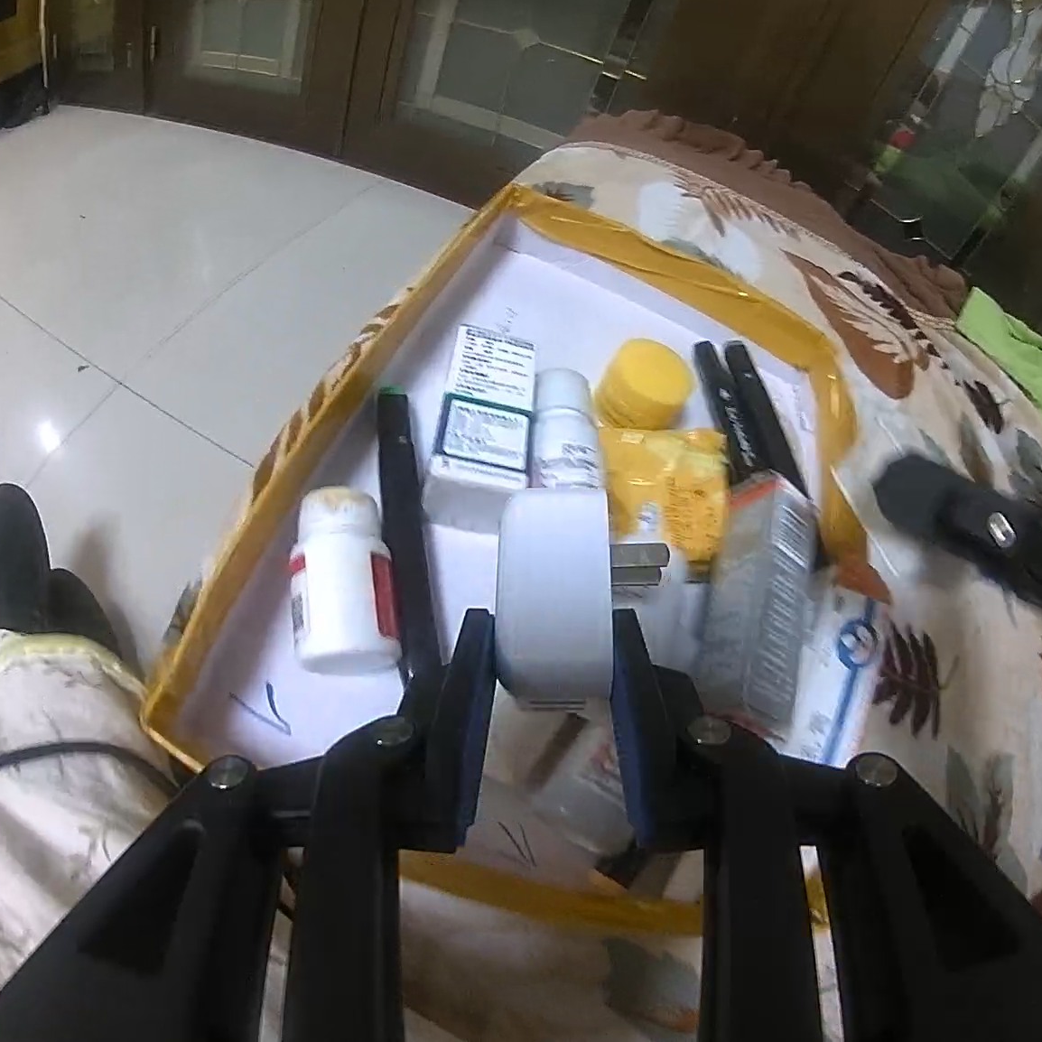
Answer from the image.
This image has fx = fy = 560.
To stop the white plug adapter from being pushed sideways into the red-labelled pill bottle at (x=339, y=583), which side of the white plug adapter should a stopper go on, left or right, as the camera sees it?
Left.
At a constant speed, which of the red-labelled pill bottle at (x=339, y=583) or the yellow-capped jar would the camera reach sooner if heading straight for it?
The red-labelled pill bottle.
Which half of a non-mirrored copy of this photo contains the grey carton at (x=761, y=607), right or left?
Right.
